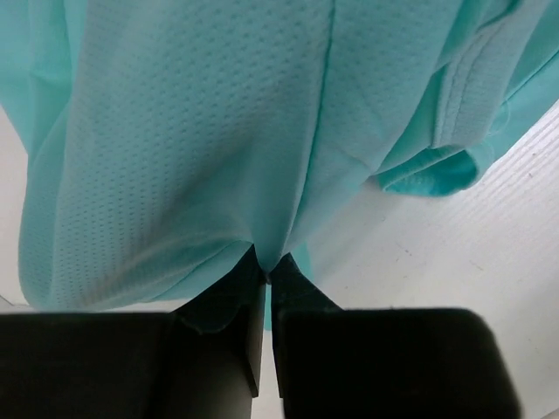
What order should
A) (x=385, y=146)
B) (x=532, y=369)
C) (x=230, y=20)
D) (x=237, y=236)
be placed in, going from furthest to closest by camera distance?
1. (x=532, y=369)
2. (x=237, y=236)
3. (x=385, y=146)
4. (x=230, y=20)

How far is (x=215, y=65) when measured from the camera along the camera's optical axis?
8.3 centimetres

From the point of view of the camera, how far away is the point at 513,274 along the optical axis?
20.0 cm

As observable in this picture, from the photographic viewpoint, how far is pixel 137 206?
106 millimetres

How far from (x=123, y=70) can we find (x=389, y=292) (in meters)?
0.19

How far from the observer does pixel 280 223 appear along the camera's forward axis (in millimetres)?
118

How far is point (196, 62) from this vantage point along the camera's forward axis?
82 millimetres

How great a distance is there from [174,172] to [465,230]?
172 mm

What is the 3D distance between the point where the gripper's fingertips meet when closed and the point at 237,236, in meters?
0.02

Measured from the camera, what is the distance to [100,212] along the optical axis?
0.11m

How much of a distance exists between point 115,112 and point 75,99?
1.6cm

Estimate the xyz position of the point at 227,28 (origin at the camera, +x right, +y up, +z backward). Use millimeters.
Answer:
(-13, 43, -78)

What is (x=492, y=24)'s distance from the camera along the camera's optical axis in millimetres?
97

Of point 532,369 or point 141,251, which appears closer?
point 141,251

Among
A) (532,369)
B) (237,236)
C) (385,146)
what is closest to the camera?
(385,146)

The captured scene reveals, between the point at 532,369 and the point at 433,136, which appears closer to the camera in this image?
the point at 433,136

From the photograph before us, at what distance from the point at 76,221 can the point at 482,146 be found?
16.5 centimetres

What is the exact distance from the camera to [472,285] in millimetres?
206

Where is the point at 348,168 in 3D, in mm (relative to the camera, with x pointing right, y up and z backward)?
(22, 15, -112)

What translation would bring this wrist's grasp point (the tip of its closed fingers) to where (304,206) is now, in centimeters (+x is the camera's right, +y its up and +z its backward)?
(1.4, 1.9, 3.0)

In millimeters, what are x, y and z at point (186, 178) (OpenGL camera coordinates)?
(-29, 11, -102)

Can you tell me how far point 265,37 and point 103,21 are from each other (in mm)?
44

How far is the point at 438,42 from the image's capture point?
0.09 metres

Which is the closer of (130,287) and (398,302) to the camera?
(130,287)

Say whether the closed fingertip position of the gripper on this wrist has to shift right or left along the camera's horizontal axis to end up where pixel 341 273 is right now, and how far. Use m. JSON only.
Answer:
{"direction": "right", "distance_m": 0.044}

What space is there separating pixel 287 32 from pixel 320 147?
34 mm

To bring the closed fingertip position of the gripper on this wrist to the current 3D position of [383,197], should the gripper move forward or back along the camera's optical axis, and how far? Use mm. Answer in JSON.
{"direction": "forward", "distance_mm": 52}
